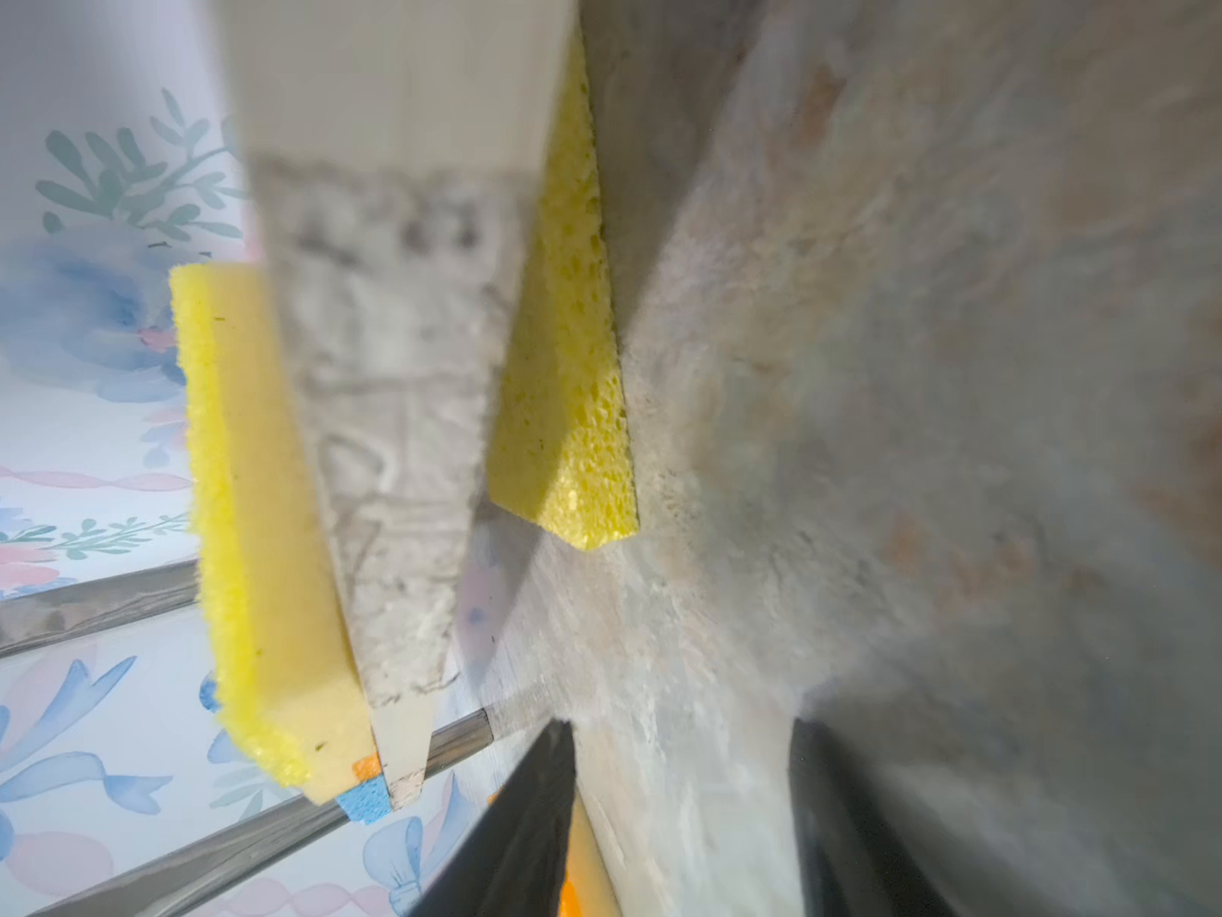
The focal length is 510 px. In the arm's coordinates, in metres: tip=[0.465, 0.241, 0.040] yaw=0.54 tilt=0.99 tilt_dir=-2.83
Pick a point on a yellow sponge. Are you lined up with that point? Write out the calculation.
Yellow sponge: pixel (559, 466)
Going straight down, the gripper lands at: (761, 702)
Error right in the picture ≈ -0.055 m
Error up in the picture ≈ 0.037 m
Picture right, in the arm's axes = (cos(yaw), sin(yaw)) = (cos(0.54), sin(0.54)) = (0.858, 0.514)
Picture up, in the arm's axes = (-sin(yaw), cos(yaw)) = (-0.514, 0.858)
Move = error right × picture right + error up × picture up = -0.055 × (0.858, 0.514) + 0.037 × (-0.514, 0.858) = (-0.066, 0.003) m
Target = tip + move = (0.465, 0.241) + (-0.066, 0.003) = (0.399, 0.244) m
Distance to move = √((-0.066)² + 0.003²) = 0.066 m
Lined up (within 0.02 m)? 0.066 ≥ 0.02, so no
